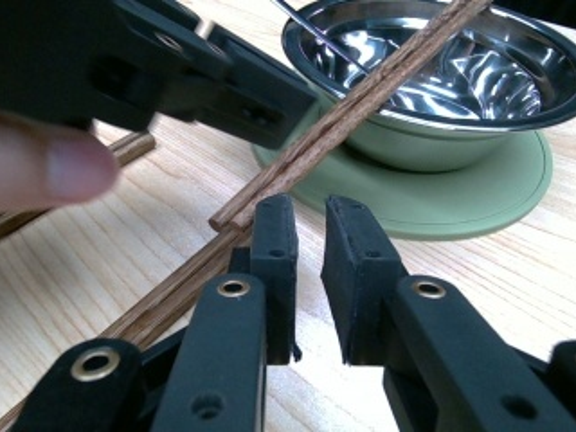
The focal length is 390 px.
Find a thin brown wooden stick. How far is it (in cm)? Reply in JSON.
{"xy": [373, 90], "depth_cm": 14.3}
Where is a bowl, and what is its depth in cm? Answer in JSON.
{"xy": [508, 81], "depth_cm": 19.9}
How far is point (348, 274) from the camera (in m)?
0.074
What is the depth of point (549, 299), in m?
0.150
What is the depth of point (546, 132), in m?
0.225
